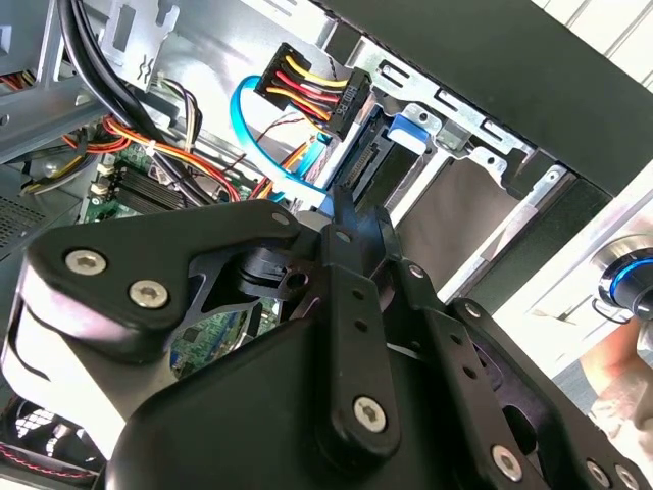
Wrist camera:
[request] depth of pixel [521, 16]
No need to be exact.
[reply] 13 cm
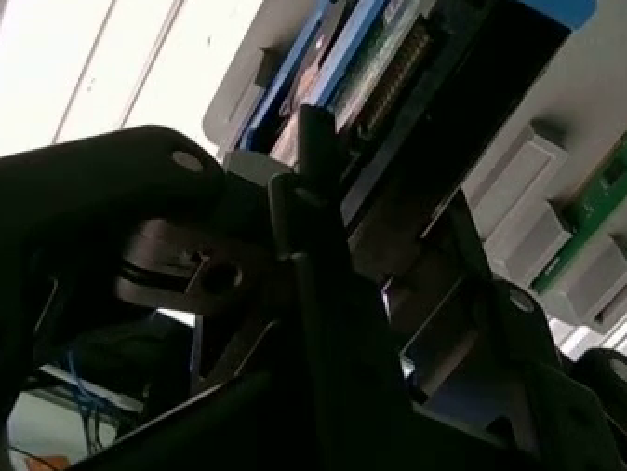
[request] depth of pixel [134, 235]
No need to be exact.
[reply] 10 cm
